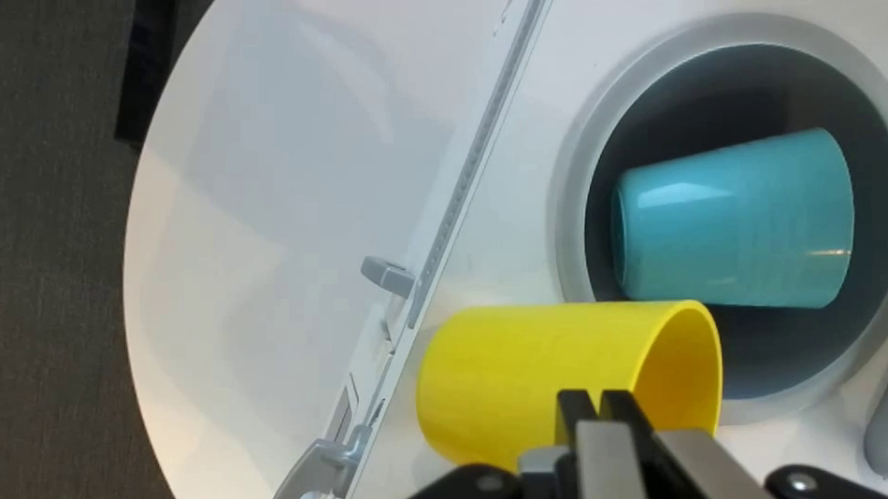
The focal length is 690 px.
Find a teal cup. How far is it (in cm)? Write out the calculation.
Position in the image: (732, 227)
Opposite edges: (732, 147), (732, 304)
Size in pixels = 304 - 147 = 157 px
True size ~ 6.4 cm
Depth = focal length * true size / size in pixels = 690 * 6.4 / 157 = 28.1 cm
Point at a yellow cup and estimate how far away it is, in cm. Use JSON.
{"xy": [479, 395], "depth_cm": 21.0}
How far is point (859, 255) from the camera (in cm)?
29.5
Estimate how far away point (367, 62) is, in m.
0.643
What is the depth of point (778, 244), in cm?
26.8
